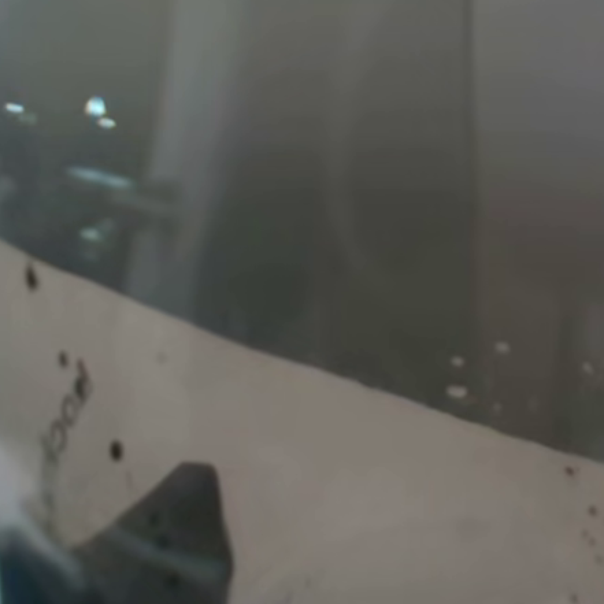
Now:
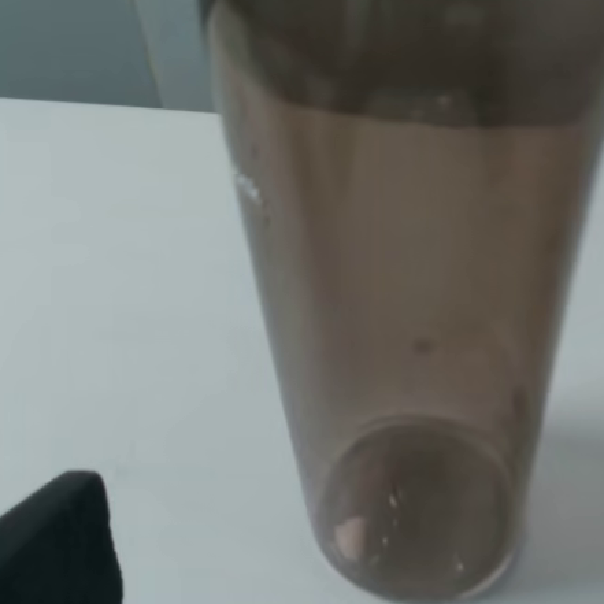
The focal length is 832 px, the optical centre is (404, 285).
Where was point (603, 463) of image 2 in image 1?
out of view
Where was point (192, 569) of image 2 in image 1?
out of view
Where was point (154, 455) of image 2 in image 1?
out of view
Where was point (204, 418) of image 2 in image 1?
out of view
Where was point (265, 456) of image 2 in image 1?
out of view
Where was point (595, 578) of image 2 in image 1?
out of view
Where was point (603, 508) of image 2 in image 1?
out of view
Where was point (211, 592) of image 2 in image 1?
out of view
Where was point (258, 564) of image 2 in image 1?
out of view
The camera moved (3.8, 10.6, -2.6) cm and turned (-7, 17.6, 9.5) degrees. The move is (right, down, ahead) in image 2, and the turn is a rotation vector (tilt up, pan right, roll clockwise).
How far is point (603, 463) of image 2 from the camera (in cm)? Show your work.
Same point in image 1: out of view, so can't triangulate
Estimated depth ~ 26.6 cm
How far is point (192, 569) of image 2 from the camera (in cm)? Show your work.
Same point in image 1: out of view, so can't triangulate
Estimated depth ~ 24.0 cm
